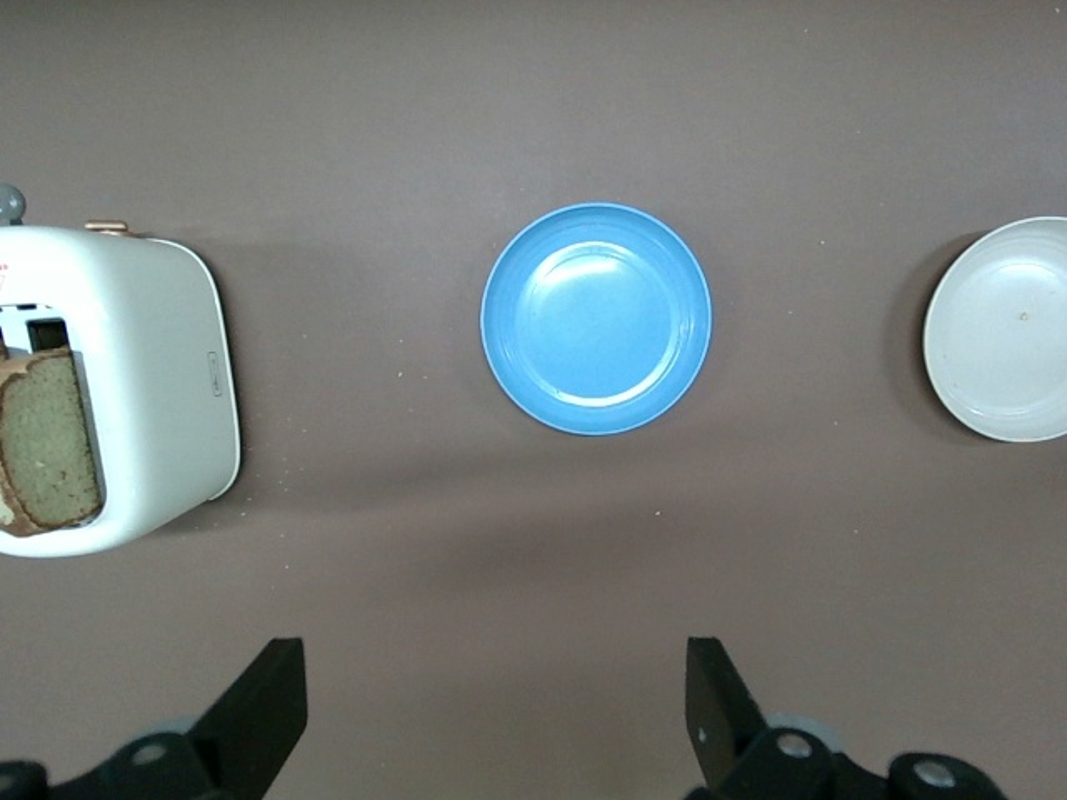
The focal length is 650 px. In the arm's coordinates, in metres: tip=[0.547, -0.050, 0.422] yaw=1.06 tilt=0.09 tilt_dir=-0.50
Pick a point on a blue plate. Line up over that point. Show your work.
Blue plate: pixel (597, 299)
Spot straight below the gripper: (526, 394)
Gap right in the image: about 0.065 m
Gap up in the image: about 0.081 m
Image right, in the arm's axes = (cos(yaw), sin(yaw)) = (cos(1.06), sin(1.06)) = (0.489, 0.872)
Image up, in the arm's axes = (-sin(yaw), cos(yaw)) = (-0.872, 0.489)
Move = gap right * image right + gap up * image up = 0.065 * (0.489, 0.872) + 0.081 * (-0.872, 0.489) = (-0.039, 0.096) m
Goal = tip + move = (0.547, -0.050) + (-0.039, 0.096) = (0.508, 0.046) m
Distance to move = sqrt((-0.039)^2 + 0.096^2) = 0.104 m
Lined up already (within 0.02 m)? 0.104 >= 0.02, so no
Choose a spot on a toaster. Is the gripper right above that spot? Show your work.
Toaster: pixel (130, 300)
Spot straight below the gripper: (526, 394)
Gap right in the image: about -0.265 m
Gap up in the image: about 0.090 m
Image right, in the arm's axes = (cos(yaw), sin(yaw)) = (cos(1.06), sin(1.06)) = (0.489, 0.872)
Image up, in the arm's axes = (-sin(yaw), cos(yaw)) = (-0.872, 0.489)
Move = gap right * image right + gap up * image up = -0.265 * (0.489, 0.872) + 0.090 * (-0.872, 0.489) = (-0.208, -0.187) m
Goal = tip + move = (0.547, -0.050) + (-0.208, -0.187) = (0.339, -0.237) m
Distance to move = sqrt((-0.208)^2 + (-0.187)^2) = 0.280 m
Lined up (within 0.02 m)? 0.280 >= 0.02, so no
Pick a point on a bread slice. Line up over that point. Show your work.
Bread slice: pixel (50, 487)
Spot straight below the gripper: (526, 394)
Gap right in the image: about -0.287 m
Gap up in the image: about -0.021 m
Image right, in the arm's axes = (cos(yaw), sin(yaw)) = (cos(1.06), sin(1.06)) = (0.489, 0.872)
Image up, in the arm's axes = (-sin(yaw), cos(yaw)) = (-0.872, 0.489)
Move = gap right * image right + gap up * image up = -0.287 * (0.489, 0.872) + (-0.021) * (-0.872, 0.489) = (-0.122, -0.261) m
Goal = tip + move = (0.547, -0.050) + (-0.122, -0.261) = (0.425, -0.311) m
Distance to move = sqrt((-0.122)^2 + (-0.261)^2) = 0.288 m
Lined up already (within 0.02 m)? 0.288 >= 0.02, so no
